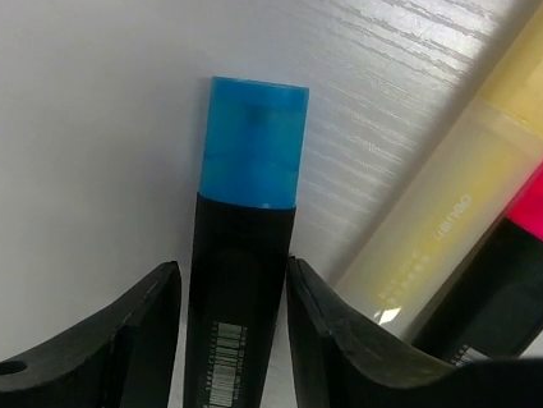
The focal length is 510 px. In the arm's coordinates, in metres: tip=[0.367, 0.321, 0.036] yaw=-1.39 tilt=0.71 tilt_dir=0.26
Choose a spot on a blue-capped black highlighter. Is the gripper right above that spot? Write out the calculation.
Blue-capped black highlighter: pixel (245, 215)
Spot straight below the gripper: (232, 271)
Offset right in the picture ≈ 0.005 m
Offset up in the picture ≈ 0.018 m
Picture right, in the arm's axes = (cos(yaw), sin(yaw)) = (cos(-1.39), sin(-1.39)) = (0.180, -0.984)
Picture up, in the arm's axes = (-sin(yaw), cos(yaw)) = (0.984, 0.180)
Move = offset right · picture right + offset up · picture up = 0.005 · (0.180, -0.984) + 0.018 · (0.984, 0.180) = (0.019, -0.002) m
Target = tip + move = (0.367, 0.321) + (0.019, -0.002) = (0.386, 0.319) m
Length of the move = √(0.019² + (-0.002)²) = 0.019 m
Lined up (within 0.02 m)? 0.019 < 0.02, so yes
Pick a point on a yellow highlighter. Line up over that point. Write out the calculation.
Yellow highlighter: pixel (504, 151)
Spot straight below the gripper: (232, 271)
Offset right in the picture ≈ 0.071 m
Offset up in the picture ≈ 0.035 m
Picture right, in the arm's axes = (cos(yaw), sin(yaw)) = (cos(-1.39), sin(-1.39)) = (0.180, -0.984)
Picture up, in the arm's axes = (-sin(yaw), cos(yaw)) = (0.984, 0.180)
Move = offset right · picture right + offset up · picture up = 0.071 · (0.180, -0.984) + 0.035 · (0.984, 0.180) = (0.047, -0.064) m
Target = tip + move = (0.367, 0.321) + (0.047, -0.064) = (0.414, 0.257) m
Length of the move = √(0.047² + (-0.064)²) = 0.079 m
Lined up before the move (within 0.02 m)? 0.079 ≥ 0.02, so no
